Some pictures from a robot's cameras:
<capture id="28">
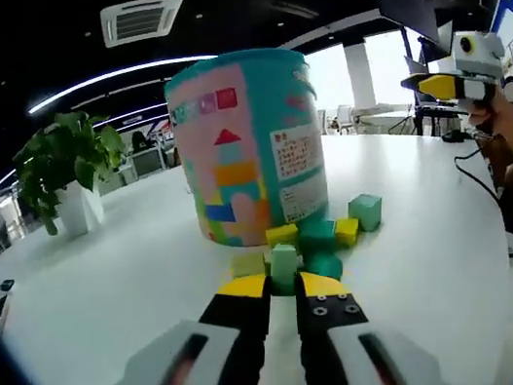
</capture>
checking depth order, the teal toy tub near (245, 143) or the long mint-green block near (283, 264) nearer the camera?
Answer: The long mint-green block
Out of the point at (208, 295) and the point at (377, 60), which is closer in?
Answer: The point at (208, 295)
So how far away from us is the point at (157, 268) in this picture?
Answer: 8.6 inches
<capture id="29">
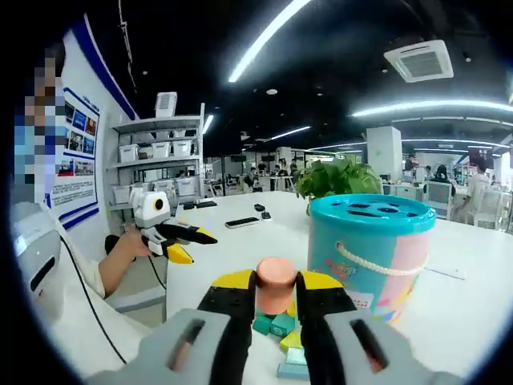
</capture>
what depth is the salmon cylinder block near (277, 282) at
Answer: 4.0 inches
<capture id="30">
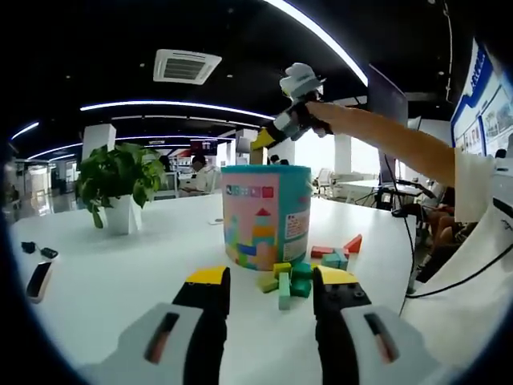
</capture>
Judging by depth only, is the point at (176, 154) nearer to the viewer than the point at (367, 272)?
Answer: No
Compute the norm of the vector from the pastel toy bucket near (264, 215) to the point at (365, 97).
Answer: 184.0 inches
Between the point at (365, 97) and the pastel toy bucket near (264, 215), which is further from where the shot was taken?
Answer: The point at (365, 97)
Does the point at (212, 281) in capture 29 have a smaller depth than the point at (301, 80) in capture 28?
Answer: No
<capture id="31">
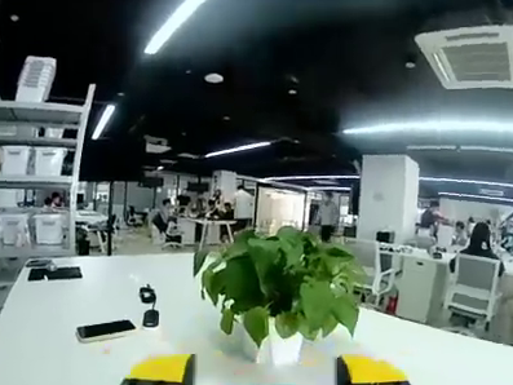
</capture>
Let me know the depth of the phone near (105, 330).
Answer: 21.8 inches
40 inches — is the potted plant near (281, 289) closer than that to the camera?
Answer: Yes
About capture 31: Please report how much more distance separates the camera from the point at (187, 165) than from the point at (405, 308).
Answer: 144.1 inches
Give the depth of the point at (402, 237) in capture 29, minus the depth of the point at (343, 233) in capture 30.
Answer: -14.8 inches
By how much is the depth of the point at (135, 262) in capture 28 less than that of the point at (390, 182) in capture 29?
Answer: 96.9 inches
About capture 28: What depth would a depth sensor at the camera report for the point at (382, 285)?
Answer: 5.0 inches
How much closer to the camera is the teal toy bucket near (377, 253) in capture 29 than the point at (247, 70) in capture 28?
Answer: 1.1 inches
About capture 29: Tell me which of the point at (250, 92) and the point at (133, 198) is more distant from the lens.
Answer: The point at (250, 92)
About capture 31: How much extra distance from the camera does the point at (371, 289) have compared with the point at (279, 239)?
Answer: 78.6 inches
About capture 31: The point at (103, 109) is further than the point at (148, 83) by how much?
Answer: 21.3 inches
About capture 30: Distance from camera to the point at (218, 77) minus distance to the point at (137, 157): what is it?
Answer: 94.6 inches
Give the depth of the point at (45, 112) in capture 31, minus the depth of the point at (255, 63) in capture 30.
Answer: -27.4 inches
